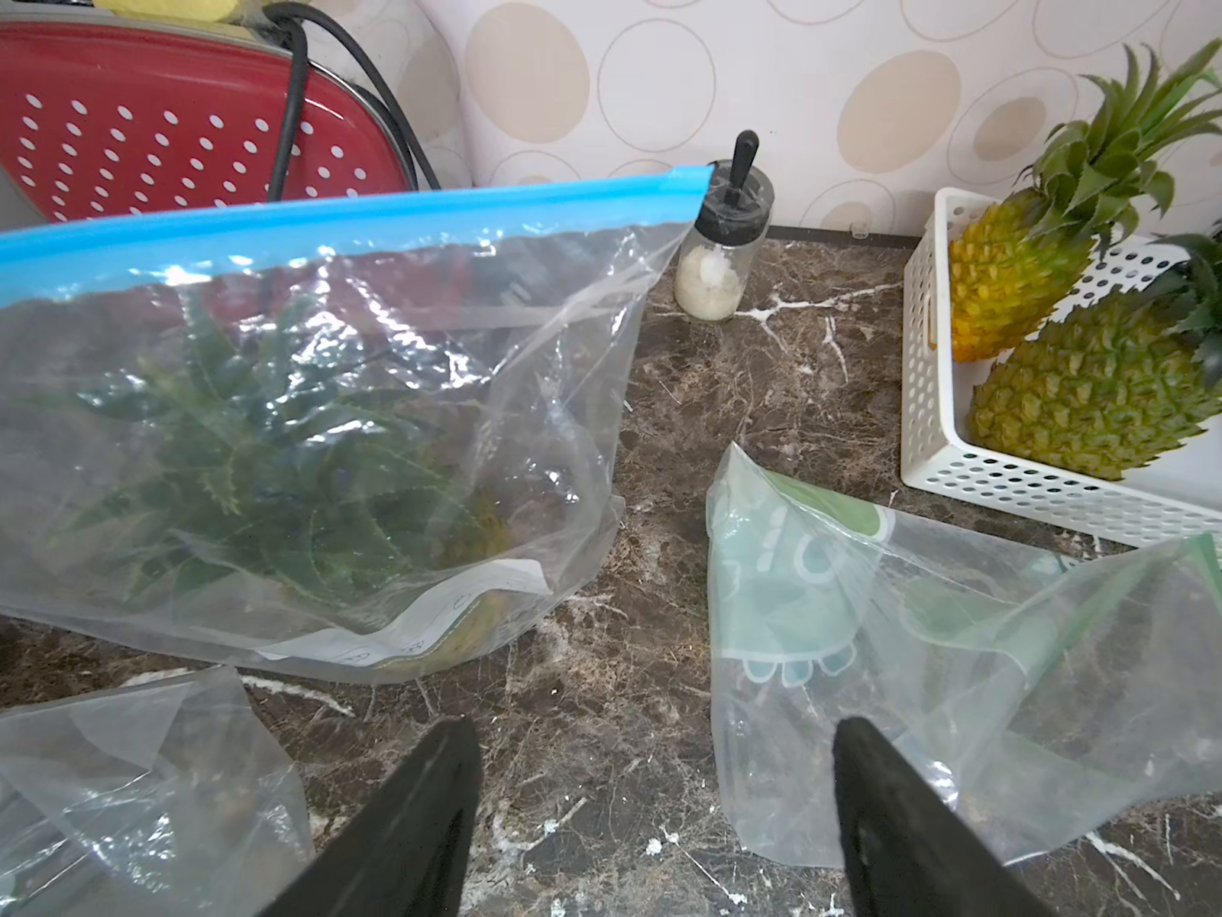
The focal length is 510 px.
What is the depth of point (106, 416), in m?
0.11
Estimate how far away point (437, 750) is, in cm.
8.3
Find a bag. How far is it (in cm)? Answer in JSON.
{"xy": [272, 425], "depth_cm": 12.3}
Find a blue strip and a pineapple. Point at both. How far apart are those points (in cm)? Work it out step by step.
Blue strip: at (94, 256), depth ≈ 9.5 cm
Pineapple: at (1020, 256), depth ≈ 38.4 cm
Difference in the image plane ≈ 39.6 cm
Depth difference = 38.4 - 9.5 = 28.9 cm
Distance = √(difference in the image plane² + depth difference²) = √(39.6² + 28.9²) = 49.0 cm
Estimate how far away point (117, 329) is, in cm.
10.3
